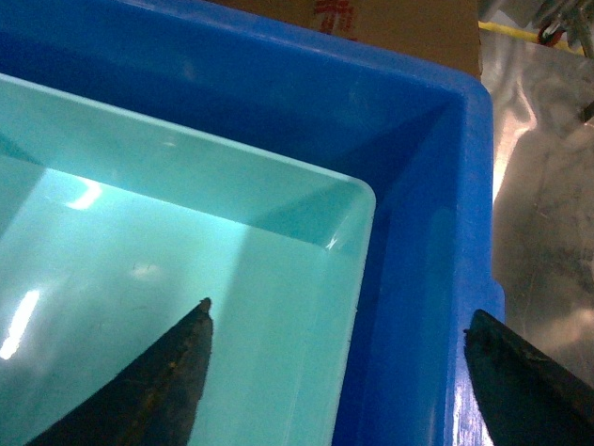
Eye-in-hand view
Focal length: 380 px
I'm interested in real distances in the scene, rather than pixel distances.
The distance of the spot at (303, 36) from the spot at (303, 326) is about 19.7 centimetres.
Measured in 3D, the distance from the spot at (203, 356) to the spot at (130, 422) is 3.3 centimetres.
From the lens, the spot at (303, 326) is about 28.5 centimetres away.
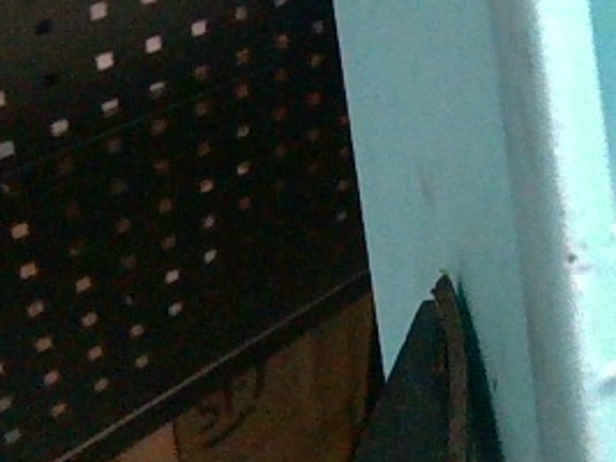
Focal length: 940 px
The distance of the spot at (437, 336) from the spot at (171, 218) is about 61.6 centimetres.
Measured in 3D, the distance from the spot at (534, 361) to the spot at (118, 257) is 63.3 centimetres.
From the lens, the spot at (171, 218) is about 69.7 centimetres away.
